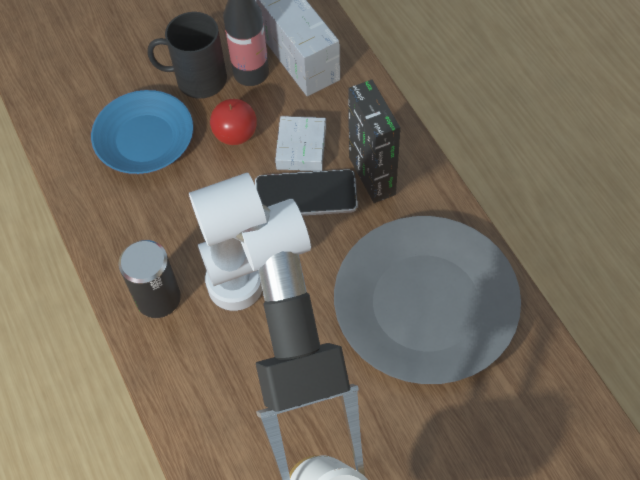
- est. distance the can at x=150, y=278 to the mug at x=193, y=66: 0.4 m
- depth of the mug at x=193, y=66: 1.5 m
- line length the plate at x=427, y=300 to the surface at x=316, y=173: 0.3 m
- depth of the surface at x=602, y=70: 2.5 m
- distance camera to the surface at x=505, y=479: 1.3 m
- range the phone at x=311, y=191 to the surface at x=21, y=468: 1.0 m
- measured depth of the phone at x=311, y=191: 1.5 m
